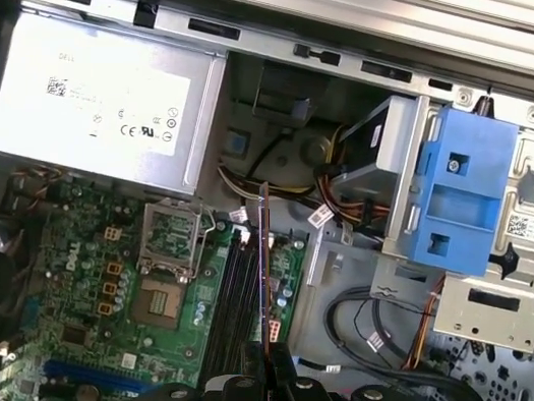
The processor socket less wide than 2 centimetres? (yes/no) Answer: No.
